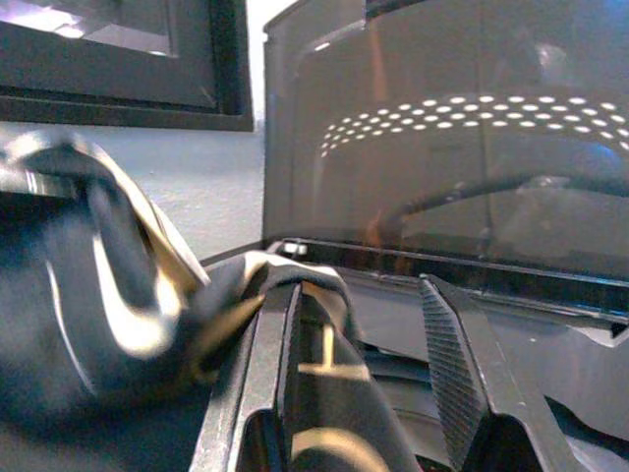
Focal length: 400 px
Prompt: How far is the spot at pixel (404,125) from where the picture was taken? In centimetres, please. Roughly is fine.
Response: Roughly 35 centimetres from the viewpoint.

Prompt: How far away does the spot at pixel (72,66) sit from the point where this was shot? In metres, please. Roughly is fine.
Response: It's roughly 0.44 metres from the lens.

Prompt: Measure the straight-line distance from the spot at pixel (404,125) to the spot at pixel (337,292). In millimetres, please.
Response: About 273 millimetres, straight-line.

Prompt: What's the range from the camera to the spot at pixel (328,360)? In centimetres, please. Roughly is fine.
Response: Close to 10 centimetres.

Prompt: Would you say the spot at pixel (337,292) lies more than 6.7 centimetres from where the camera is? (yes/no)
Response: Yes.

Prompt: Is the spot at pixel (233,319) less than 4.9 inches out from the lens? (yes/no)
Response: Yes.

